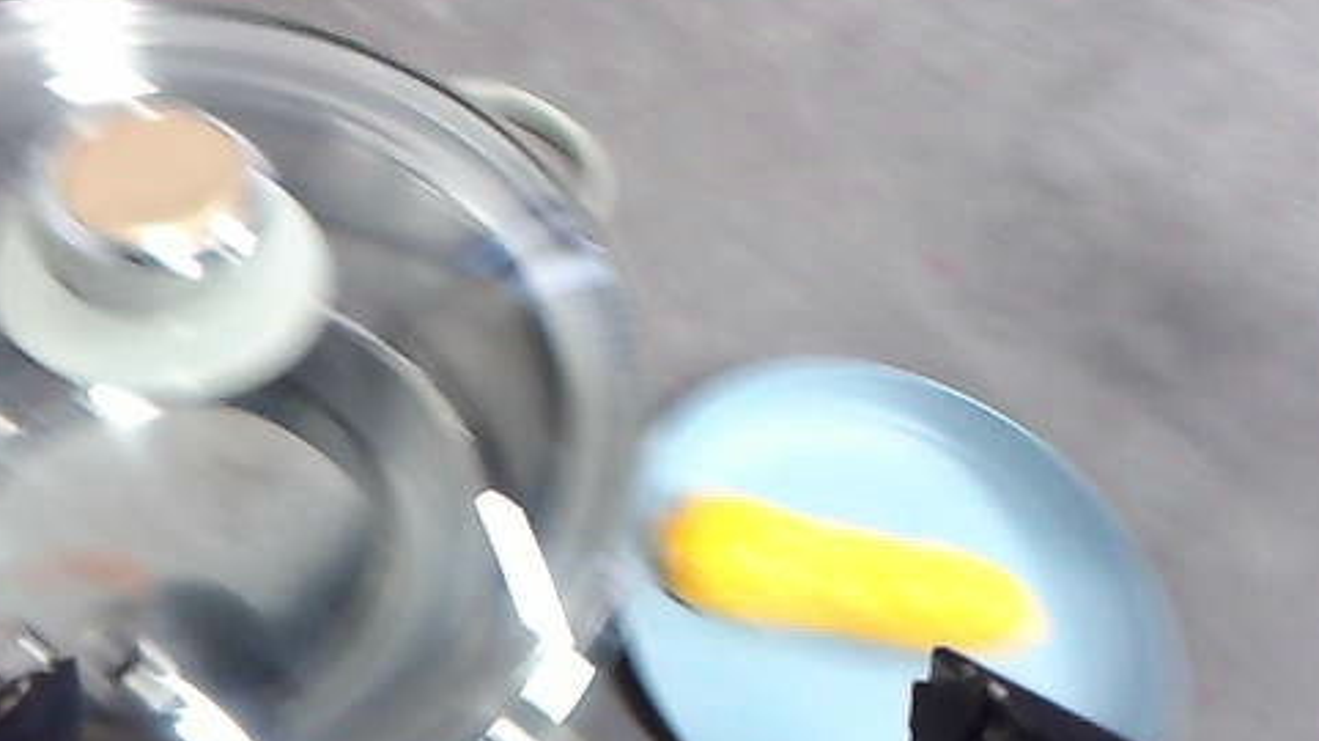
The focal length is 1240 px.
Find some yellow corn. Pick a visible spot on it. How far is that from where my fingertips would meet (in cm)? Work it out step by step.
Where the fingertips would meet: pixel (502, 694), depth ≈ 13.3 cm
Yellow corn: pixel (741, 558), depth ≈ 41.9 cm
Ahead = object depth - fingertip depth = 41.9 - 13.3 = 28.6 cm
Right of the fingertips ≈ 8.1 cm
Down from the fingertips ≈ 1.2 cm
Distance = √(ahead² + right² + down²) = √(28.6² + 8.1² + 1.2²) = 29.7 cm
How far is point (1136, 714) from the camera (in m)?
0.43
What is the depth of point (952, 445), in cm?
48.3
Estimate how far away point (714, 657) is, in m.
0.43
